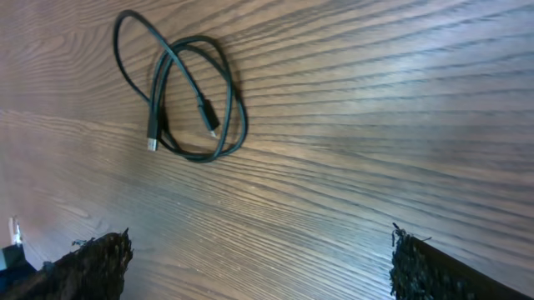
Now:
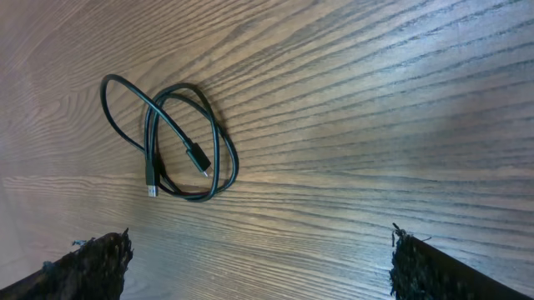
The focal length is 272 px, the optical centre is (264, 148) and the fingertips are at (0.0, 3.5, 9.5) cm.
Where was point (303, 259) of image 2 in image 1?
[297, 235]
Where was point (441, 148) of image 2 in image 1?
[467, 144]
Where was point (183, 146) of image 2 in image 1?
[194, 102]
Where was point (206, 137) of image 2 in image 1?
[217, 97]
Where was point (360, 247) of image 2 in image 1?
[360, 231]
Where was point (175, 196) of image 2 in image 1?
[175, 153]
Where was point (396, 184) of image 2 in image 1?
[411, 174]
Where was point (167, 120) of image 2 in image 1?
[184, 71]
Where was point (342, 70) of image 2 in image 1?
[379, 46]
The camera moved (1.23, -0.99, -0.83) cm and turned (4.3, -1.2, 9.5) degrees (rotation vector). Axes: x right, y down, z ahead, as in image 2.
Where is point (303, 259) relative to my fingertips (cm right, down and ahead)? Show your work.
In image 1: (297, 235)
Lens distortion: small
Without the rotation = (297, 235) rotated by (-4.3, 1.2, -9.5) degrees = (320, 251)
Disparity in x = 320 - 303 = 17 px
Pixels from centre = 320 - 264 = 56 px
Depth = (focal length * move right - pixels from centre * move ahead) / disparity = (272 * 1.23 - 56 * (-0.83)) / 17 = (334.56 - (-46.48)) / 17 = 381.04 / 17 = 22.4 cm
Right of the camera = (x - centre x) * depth / focal length = (303 - 264) * 22.4 / 272 = 3.2 cm
Down from the camera = (y - centre y) * depth / focal length = (259 - 148) * 22.4 / 272 = 9.1 cm
From the fingertips = (right, down, depth) - fingertips = (3.2, 9.1, 22.4) - (0.0, 3.5, 9.5) = (3.2, 5.6, 12.9) cm
Would closing now pinch that exact spot? no
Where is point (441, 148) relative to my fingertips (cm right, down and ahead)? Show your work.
In image 1: (467, 144)
Lens distortion: small
Without the rotation = (467, 144) rotated by (-4.3, 1.2, -9.5) degrees = (474, 130)
Disparity in x = 474 - 441 = 33 px
Pixels from centre = 474 - 264 = 210 px
Depth = (focal length * move right - pixels from centre * move ahead) / disparity = (272 * 1.23 - 210 * (-0.83)) / 33 = (334.56 - (-174.3)) / 33 = 508.86 / 33 = 15.4 cm
Right of the camera: about 10.2 cm
Down from the camera: about 0.0 cm
From the fingertips = (right, down, depth) - fingertips = (10.2, 0.0, 15.4) - (0.0, 3.5, 9.5) = (10.2, -3.5, 5.9) cm
Would closing now pinch that exact spot? no
